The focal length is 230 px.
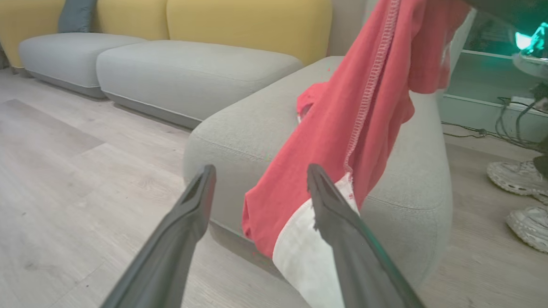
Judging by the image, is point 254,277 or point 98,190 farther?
point 98,190

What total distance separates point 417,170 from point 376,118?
329 mm

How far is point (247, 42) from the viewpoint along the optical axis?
1496 millimetres

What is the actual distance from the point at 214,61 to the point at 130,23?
143.2 cm

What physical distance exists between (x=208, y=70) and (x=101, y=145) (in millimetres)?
673

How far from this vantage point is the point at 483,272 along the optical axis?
663 mm

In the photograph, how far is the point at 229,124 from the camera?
0.57 metres

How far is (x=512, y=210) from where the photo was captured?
79.3 centimetres

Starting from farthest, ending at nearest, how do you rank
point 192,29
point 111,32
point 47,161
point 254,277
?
point 111,32
point 192,29
point 47,161
point 254,277

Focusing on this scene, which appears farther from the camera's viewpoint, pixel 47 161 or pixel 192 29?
pixel 192 29

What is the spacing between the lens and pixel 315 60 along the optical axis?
1393 millimetres

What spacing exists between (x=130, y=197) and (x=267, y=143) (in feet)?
2.12

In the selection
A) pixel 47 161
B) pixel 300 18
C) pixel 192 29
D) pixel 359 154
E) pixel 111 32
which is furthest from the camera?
pixel 111 32

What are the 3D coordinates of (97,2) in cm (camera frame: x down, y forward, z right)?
(-142.4, 199.2, -165.6)

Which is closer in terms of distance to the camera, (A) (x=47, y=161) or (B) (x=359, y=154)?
(B) (x=359, y=154)

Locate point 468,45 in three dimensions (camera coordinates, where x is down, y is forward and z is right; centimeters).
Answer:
(-63.6, 131.0, 114.0)

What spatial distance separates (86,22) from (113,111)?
124.2 cm

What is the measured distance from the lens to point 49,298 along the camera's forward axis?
54.0cm

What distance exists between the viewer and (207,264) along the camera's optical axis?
65.0 cm

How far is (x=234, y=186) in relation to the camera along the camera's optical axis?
1.695 feet

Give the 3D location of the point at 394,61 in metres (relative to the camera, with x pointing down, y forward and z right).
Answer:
(-0.056, 0.137, 0.072)

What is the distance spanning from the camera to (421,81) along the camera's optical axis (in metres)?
0.16

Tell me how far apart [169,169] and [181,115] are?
0.34 meters
